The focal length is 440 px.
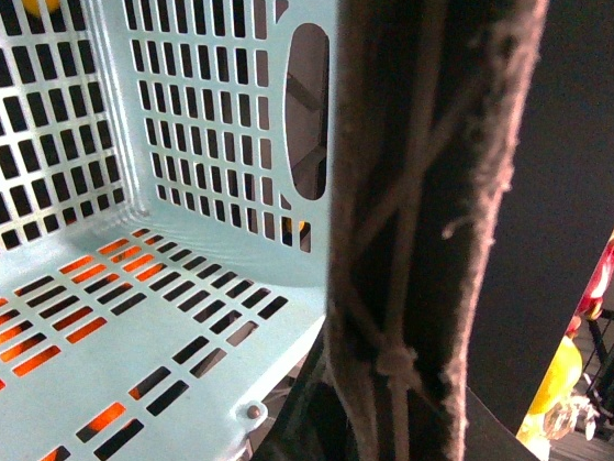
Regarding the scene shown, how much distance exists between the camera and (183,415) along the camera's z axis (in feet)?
0.728

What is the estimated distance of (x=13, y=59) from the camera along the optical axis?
27.2cm

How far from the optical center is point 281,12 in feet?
0.805

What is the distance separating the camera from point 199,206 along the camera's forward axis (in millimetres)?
340

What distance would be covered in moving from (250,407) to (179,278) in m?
0.120

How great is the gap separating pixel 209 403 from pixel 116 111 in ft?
0.737

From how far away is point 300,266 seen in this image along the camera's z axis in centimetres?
30.4

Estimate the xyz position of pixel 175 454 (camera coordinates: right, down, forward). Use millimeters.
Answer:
(-62, 105, 205)

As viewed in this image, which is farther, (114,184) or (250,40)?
(114,184)

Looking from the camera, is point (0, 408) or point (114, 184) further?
point (114, 184)

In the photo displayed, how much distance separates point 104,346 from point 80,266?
87 mm

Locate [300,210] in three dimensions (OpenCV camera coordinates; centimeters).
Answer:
(-0.4, -1.3, 28.6)

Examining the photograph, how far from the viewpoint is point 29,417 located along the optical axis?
0.223 metres

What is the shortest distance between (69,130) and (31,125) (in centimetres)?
2.5

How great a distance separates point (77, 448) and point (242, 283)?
13.4 cm

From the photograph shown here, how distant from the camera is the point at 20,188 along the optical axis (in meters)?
0.297

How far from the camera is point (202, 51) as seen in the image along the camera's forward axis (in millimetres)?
282

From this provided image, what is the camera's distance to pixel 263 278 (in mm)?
308

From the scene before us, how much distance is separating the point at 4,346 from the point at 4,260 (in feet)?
0.224

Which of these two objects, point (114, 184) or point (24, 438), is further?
point (114, 184)

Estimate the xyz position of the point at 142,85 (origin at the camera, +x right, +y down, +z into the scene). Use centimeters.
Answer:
(-11.8, -10.4, 31.9)
